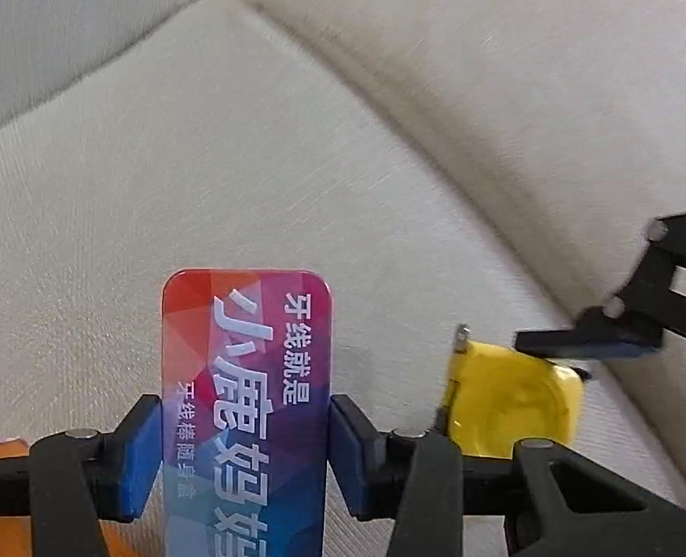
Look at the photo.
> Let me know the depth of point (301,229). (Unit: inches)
9.5 in.
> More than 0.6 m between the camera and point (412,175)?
No.
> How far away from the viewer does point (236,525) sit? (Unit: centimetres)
12.9 cm.
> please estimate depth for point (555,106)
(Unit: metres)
0.276 m.
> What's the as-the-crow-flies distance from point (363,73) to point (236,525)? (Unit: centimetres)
21.1 cm.
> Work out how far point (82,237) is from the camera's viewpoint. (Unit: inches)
9.0 in.
